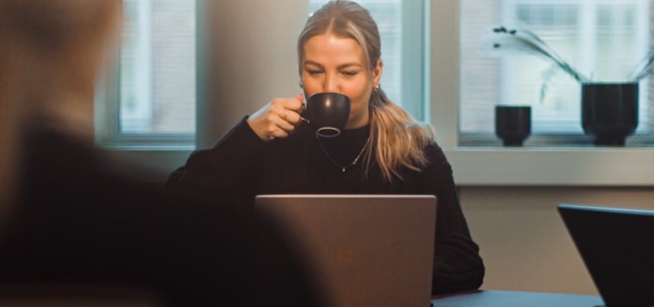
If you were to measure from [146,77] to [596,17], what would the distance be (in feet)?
5.75

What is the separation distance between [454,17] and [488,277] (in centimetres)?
95

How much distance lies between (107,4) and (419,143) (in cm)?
202

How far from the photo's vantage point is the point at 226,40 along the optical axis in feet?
11.9

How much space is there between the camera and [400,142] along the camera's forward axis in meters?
2.80

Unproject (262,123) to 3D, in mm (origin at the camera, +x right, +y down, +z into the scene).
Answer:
(-174, -81, 2879)

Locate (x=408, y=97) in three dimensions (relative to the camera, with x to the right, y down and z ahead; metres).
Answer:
(0.31, -0.21, 4.00)

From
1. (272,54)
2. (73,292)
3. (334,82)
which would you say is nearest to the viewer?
(73,292)

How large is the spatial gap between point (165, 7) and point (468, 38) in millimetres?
1167

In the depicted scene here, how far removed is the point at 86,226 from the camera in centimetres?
77

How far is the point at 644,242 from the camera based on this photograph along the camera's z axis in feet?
5.33

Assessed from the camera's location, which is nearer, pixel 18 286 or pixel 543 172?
pixel 18 286

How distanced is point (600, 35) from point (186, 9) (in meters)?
1.60

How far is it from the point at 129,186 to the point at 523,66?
3.40m

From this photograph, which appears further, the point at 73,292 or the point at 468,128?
the point at 468,128

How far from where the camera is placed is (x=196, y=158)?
2904mm

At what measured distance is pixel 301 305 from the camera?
0.82 metres

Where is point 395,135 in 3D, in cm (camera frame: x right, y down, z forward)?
(18, -5, 282)

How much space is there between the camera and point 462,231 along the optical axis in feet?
8.36

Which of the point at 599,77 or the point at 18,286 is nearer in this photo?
the point at 18,286

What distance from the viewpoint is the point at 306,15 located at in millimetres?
3708

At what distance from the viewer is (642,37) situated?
13.3ft

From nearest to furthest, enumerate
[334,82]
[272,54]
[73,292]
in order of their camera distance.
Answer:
1. [73,292]
2. [334,82]
3. [272,54]
